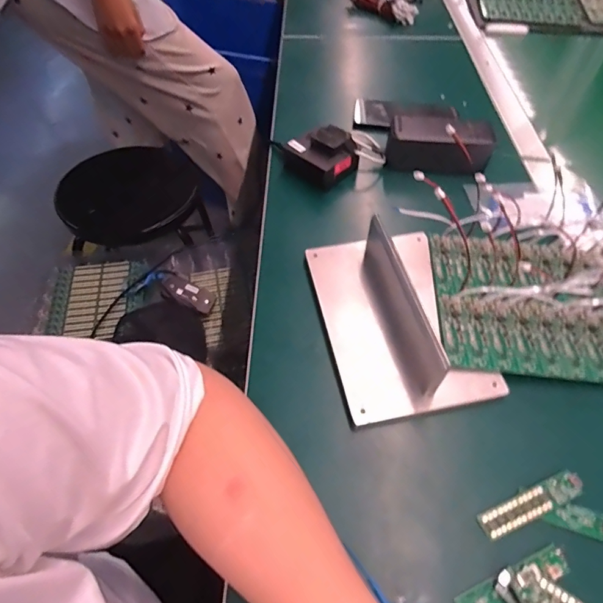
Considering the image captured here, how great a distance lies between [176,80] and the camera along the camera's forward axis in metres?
0.91

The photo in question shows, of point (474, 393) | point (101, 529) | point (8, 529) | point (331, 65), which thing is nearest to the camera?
point (8, 529)

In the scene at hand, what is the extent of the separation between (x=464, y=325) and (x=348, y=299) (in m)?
0.11

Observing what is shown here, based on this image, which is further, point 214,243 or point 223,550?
point 214,243

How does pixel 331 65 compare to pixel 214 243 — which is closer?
pixel 214 243

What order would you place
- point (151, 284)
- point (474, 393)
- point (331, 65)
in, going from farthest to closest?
point (331, 65) > point (151, 284) > point (474, 393)

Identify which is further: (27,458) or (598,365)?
(598,365)

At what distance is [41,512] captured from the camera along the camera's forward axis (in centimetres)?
18.5

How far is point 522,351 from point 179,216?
0.75 m

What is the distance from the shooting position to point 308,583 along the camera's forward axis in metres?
0.24

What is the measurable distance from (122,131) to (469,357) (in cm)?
117.0

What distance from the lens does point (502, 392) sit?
36.0 centimetres

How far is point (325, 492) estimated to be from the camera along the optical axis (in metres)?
0.33

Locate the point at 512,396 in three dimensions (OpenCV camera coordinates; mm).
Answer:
(189, 85, 370)

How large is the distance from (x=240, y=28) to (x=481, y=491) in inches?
52.45

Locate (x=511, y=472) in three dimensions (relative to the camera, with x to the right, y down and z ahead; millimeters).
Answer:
(167, 136, 329)

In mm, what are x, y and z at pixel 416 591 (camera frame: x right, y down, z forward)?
(81, 203, 290)

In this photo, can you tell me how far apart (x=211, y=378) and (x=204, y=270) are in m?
0.63

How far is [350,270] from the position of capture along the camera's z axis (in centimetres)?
43.9

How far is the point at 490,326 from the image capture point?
391 millimetres

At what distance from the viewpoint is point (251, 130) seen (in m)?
1.02

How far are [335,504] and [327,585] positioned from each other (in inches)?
3.29

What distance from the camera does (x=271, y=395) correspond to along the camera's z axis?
0.37 metres
